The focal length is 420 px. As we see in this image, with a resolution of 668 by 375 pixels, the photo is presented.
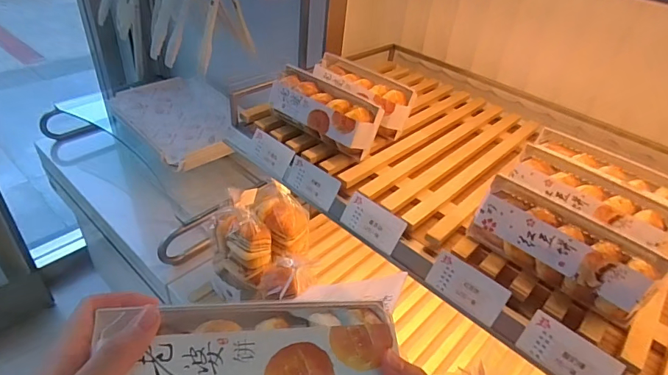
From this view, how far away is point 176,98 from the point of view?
1.24 m

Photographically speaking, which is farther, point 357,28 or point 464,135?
point 357,28

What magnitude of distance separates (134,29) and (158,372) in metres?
1.33

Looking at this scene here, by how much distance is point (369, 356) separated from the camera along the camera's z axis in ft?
0.86

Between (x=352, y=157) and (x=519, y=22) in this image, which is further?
(x=519, y=22)

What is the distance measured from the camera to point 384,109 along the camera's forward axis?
2.157 ft

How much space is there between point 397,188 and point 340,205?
8.7 cm

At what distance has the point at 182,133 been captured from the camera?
3.691 ft

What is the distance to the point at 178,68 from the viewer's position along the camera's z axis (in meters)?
1.36

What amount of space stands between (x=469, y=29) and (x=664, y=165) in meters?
0.43

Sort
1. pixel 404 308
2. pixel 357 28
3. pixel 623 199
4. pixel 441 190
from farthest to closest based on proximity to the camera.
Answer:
pixel 357 28
pixel 404 308
pixel 441 190
pixel 623 199

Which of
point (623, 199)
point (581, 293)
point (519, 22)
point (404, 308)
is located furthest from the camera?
point (404, 308)

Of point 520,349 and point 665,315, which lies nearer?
point 520,349

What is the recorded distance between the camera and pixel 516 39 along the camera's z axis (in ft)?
2.63

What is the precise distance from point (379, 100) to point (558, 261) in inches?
13.65

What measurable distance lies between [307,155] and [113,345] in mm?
451

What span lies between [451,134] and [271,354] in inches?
23.37

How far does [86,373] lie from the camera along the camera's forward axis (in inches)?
8.08

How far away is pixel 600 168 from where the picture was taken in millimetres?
560

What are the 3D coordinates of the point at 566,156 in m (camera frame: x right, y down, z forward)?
(0.313, -0.042, 0.572)

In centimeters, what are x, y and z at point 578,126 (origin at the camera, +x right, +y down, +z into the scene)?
(46.2, -11.5, 80.2)

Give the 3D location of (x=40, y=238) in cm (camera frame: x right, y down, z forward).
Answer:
(-125.7, 21.9, 181.5)

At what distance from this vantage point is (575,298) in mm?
456
